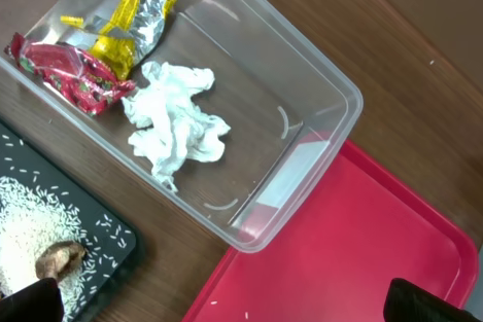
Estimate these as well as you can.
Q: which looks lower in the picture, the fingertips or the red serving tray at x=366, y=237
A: The fingertips.
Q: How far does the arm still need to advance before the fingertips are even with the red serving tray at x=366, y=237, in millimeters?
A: 266 mm.
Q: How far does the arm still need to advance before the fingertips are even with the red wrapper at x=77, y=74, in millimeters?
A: 271 mm.
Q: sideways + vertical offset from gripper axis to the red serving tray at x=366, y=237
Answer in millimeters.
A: 172 mm to the right, 174 mm down.
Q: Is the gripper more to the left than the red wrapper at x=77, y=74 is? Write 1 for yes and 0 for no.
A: 0
